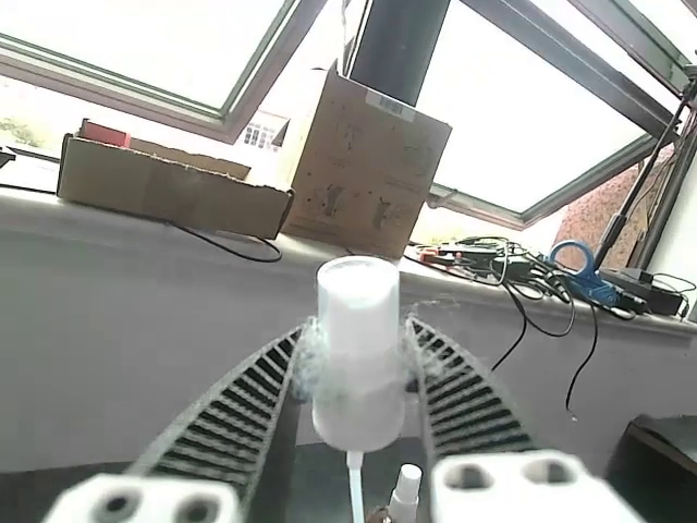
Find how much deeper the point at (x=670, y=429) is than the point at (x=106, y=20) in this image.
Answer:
40 cm
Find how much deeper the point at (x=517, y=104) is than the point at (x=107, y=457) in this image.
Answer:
51 cm
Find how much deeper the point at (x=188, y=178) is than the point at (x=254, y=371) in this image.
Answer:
31 cm
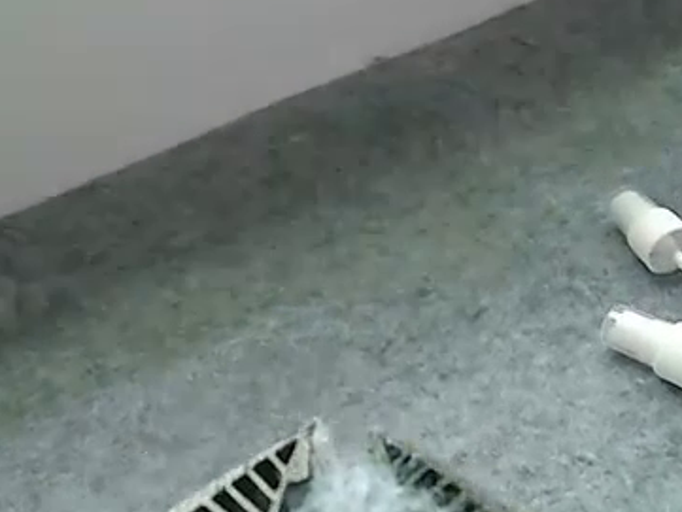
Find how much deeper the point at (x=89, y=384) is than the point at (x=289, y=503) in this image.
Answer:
25 cm
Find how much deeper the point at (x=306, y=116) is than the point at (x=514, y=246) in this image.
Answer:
11 cm
